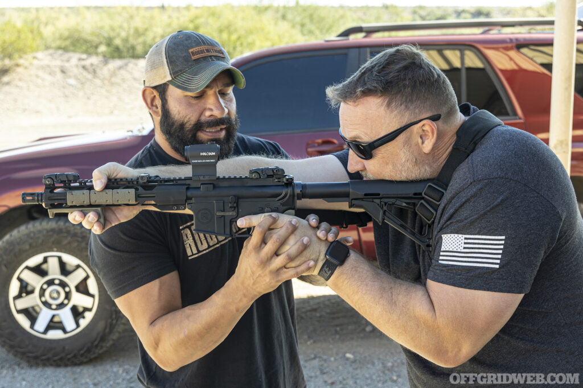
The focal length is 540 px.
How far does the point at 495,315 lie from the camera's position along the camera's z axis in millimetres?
1697

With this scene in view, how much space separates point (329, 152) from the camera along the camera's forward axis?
173 inches

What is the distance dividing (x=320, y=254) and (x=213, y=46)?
1.20 meters

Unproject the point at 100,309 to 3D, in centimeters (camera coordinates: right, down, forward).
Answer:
(-144, 87, 407)

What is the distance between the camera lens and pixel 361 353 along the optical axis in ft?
14.4

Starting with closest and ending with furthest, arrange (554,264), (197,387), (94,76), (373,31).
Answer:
(554,264) < (197,387) < (373,31) < (94,76)

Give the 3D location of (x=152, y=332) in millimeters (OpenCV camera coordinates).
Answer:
(-546, 546, 2125)

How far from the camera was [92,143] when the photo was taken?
14.4ft

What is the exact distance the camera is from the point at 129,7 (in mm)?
28688

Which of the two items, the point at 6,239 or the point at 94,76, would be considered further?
the point at 94,76

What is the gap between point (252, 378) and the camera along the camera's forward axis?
2.32 metres

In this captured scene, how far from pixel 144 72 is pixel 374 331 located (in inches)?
125

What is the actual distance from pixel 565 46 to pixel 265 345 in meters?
2.52

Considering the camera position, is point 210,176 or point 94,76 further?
point 94,76

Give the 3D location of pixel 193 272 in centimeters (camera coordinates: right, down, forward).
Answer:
(-41, 33, 227)

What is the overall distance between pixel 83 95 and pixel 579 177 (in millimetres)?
19705

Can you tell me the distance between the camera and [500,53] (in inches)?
180

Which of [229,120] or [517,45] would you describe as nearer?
[229,120]

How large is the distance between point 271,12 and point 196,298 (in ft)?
103

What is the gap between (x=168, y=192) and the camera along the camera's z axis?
211 cm

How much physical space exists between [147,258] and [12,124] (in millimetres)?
17784

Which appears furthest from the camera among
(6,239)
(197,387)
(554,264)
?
(6,239)

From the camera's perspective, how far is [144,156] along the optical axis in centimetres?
250
